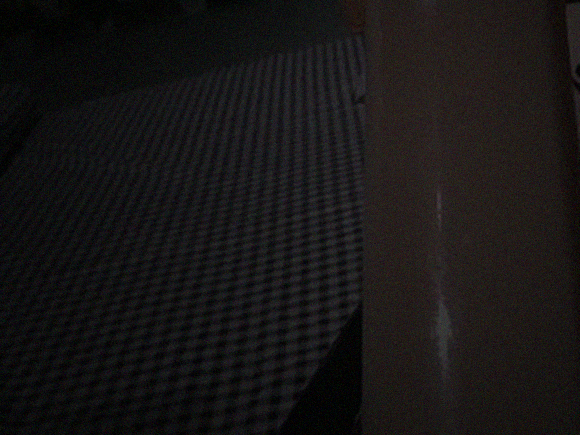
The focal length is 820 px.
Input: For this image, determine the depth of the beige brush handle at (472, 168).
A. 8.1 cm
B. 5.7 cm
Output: A
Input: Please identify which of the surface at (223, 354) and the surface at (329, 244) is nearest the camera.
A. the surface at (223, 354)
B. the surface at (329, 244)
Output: A
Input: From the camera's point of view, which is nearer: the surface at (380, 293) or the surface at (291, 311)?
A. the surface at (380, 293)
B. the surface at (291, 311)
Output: A
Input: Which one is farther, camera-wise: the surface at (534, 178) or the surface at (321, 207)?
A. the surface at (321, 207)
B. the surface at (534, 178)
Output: A
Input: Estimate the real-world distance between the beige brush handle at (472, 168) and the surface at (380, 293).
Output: 1.6 cm
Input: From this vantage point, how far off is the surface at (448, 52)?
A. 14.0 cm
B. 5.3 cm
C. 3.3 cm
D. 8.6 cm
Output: D
